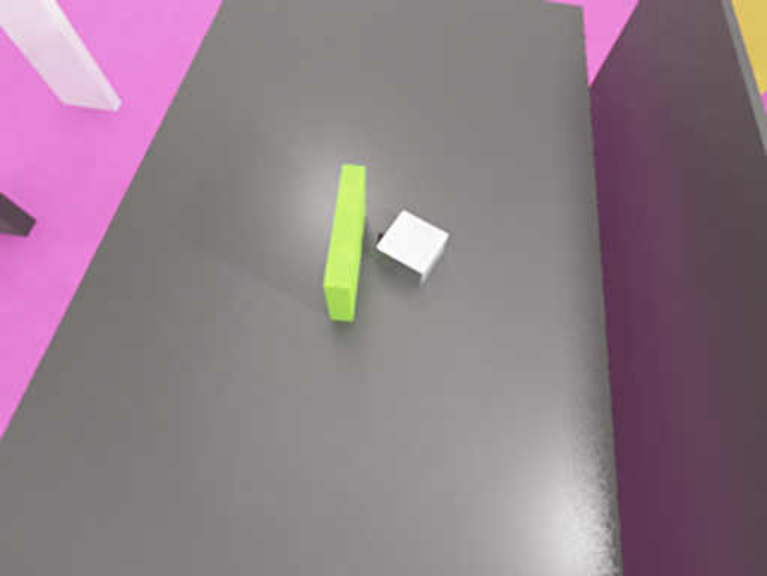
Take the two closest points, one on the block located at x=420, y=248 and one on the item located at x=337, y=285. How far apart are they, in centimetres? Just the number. 3.3
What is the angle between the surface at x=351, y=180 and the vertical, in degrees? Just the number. 90
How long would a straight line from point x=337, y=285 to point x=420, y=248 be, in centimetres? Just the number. 19.7
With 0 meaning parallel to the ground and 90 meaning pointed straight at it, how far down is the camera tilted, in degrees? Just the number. 66
